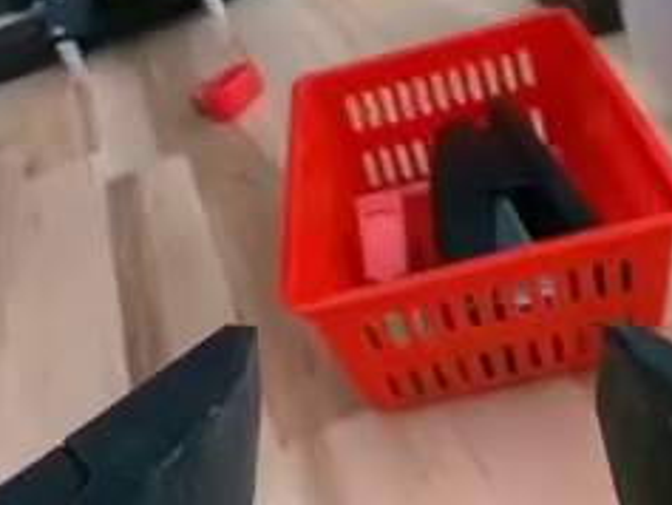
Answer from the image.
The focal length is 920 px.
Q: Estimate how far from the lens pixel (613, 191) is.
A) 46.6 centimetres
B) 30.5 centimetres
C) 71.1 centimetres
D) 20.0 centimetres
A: B) 30.5 centimetres
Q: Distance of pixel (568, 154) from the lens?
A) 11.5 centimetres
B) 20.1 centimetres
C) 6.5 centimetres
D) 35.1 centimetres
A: D) 35.1 centimetres
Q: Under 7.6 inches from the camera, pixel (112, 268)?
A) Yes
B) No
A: B) No
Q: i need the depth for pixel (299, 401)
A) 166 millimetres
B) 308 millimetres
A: B) 308 millimetres
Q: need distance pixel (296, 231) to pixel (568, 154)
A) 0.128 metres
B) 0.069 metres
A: A) 0.128 metres
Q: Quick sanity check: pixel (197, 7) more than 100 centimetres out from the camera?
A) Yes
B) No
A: B) No
